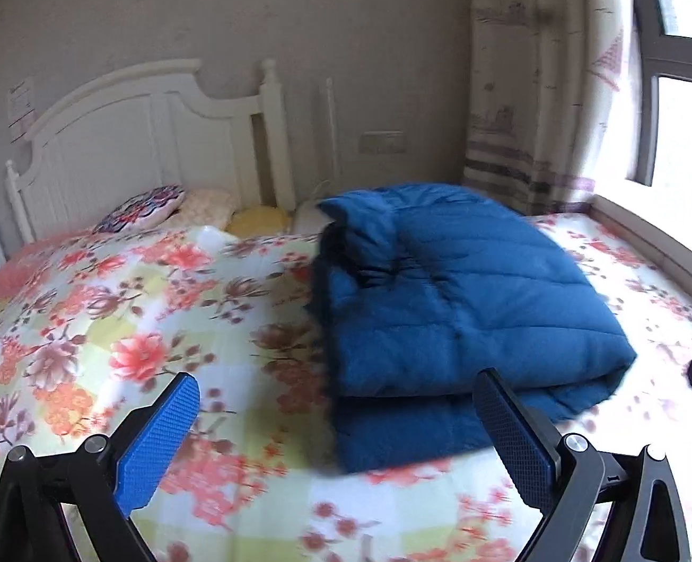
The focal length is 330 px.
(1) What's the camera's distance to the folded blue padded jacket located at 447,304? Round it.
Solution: The depth is 0.19 m.
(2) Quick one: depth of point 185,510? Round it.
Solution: The camera is 0.17 m from point 185,510.
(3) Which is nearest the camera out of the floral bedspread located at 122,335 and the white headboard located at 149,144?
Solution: It looks like the floral bedspread is nearer.
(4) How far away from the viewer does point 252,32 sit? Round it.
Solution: 0.89 m or so.
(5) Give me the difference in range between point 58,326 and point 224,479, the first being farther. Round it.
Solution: Point 58,326 sits 0.08 m further back.
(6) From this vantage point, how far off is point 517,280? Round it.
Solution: 0.21 m.
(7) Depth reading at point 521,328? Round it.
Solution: I'd say 0.18 m.
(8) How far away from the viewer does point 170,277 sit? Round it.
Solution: 0.43 m from the camera.
